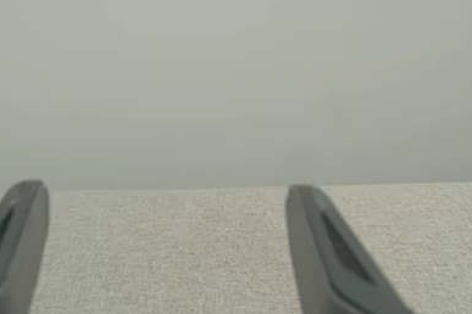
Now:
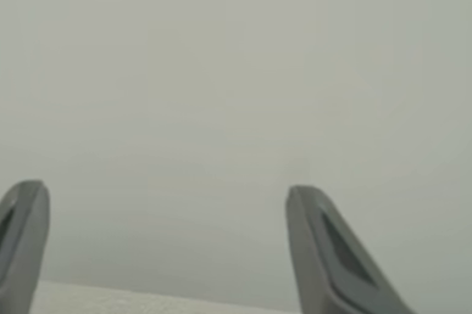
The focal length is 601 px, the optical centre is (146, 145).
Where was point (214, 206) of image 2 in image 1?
[132, 116]
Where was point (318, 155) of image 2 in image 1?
[215, 60]
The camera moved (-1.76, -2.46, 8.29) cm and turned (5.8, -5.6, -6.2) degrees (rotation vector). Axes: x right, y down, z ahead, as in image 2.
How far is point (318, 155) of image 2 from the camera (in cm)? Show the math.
In image 1: (215, 60)
Lens distortion: small
Corrected for the turn = (215, 60) rotated by (-5.8, 5.6, 6.2) degrees = (280, 132)
Shift in x = 280 − 318 = -38 px
Pixels from centre = 280 − 146 = 134 px
Depth = (focal length × move right − pixels from centre × move ahead) ÷ shift = (601 × (-1.76) − 134 × 8.29) ÷ (-38) = (-1057.76 − 1110.86) ÷ (-38) = -2168.62 ÷ (-38) = 57.1 cm
